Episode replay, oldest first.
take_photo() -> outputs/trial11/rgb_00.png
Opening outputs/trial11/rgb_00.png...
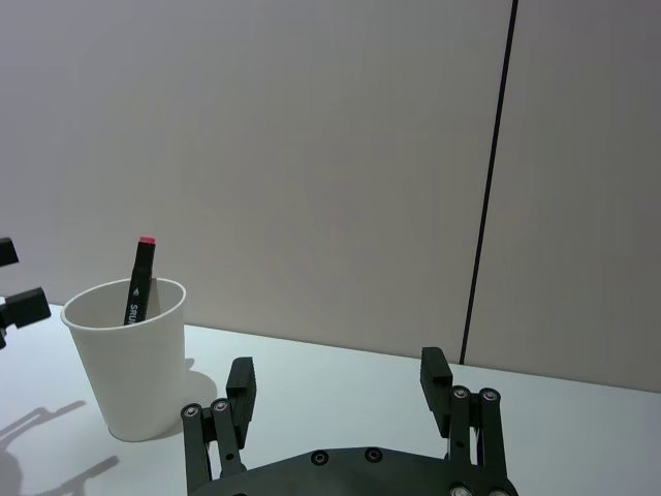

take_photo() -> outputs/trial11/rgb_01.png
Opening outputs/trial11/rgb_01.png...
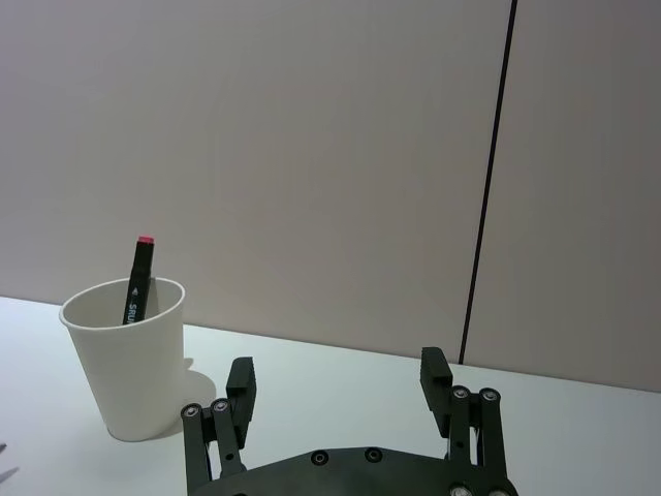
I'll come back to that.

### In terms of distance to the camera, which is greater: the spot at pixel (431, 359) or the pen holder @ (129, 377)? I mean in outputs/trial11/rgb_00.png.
The pen holder @ (129, 377) is further.

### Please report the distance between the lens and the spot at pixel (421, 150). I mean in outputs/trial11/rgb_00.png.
It's about 362 millimeters away.

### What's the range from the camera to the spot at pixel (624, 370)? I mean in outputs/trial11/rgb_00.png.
Somewhere near 389 millimeters.

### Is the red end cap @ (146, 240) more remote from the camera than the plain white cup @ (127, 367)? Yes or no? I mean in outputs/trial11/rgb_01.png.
Yes

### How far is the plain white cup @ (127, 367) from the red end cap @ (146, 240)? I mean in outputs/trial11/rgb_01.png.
My estimate is 105 millimeters.

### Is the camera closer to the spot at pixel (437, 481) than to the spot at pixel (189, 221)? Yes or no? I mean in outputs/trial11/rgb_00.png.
Yes

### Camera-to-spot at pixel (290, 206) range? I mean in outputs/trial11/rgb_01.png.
About 412 millimeters.

